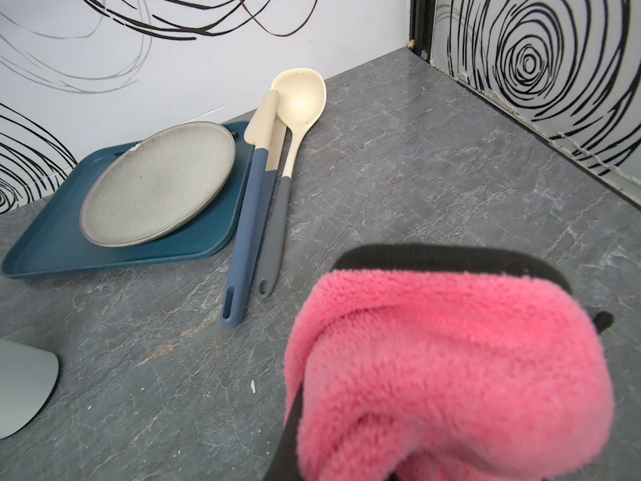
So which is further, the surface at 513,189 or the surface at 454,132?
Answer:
surface at 454,132
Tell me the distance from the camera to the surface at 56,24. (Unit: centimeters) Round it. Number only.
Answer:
35
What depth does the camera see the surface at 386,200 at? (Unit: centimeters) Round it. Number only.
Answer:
28
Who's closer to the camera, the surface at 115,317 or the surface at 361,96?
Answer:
surface at 115,317
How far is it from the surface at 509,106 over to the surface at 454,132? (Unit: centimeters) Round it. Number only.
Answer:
13
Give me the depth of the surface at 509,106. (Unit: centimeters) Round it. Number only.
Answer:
36
